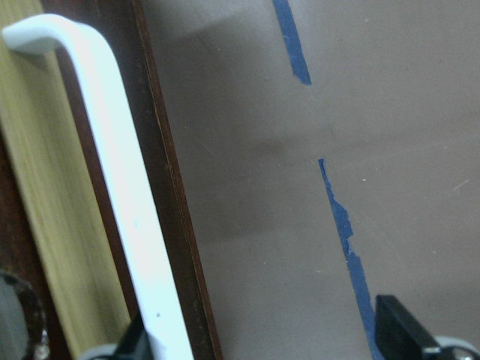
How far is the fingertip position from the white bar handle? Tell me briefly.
14.4cm away.

